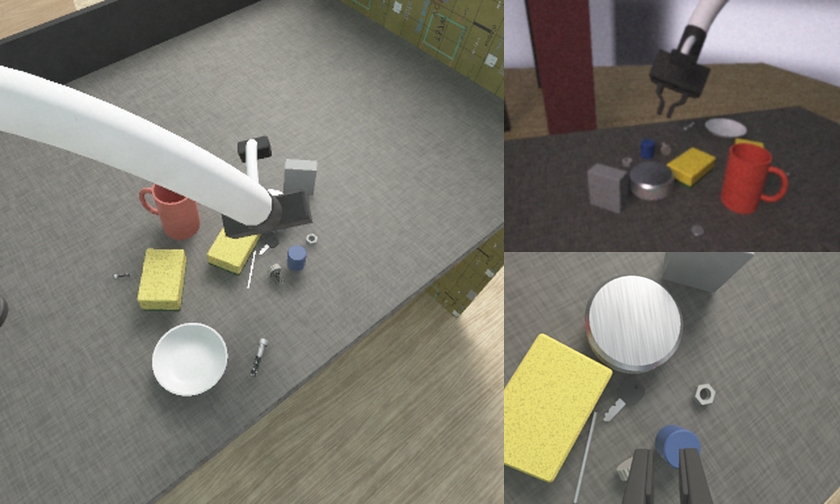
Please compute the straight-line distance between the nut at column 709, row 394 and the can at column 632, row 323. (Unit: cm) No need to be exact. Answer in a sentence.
The actual distance between the nut at column 709, row 394 and the can at column 632, row 323 is close to 11 centimeters.
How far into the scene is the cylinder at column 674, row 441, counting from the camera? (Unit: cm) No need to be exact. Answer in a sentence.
Measured from the camera, the cylinder at column 674, row 441 is 20 centimeters away.
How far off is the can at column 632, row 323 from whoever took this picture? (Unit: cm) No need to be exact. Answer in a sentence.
Along the camera's viewing axis, the can at column 632, row 323 is 20 centimeters out.
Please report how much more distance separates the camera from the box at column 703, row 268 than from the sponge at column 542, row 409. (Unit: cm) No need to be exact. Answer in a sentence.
Relative to the sponge at column 542, row 409, the box at column 703, row 268 is further back by 4 centimeters.
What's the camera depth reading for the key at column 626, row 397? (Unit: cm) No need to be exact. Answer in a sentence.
The z-distance from the camera to the key at column 626, row 397 is 22 centimeters.
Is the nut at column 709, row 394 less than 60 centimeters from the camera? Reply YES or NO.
YES.
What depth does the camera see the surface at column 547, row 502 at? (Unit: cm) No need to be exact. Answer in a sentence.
Measured from the camera, the surface at column 547, row 502 is 20 centimeters away.
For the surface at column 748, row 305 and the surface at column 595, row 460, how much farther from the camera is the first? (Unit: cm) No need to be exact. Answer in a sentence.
Along the optical axis, the surface at column 748, row 305 is offset behind the surface at column 595, row 460 by 6 centimeters.
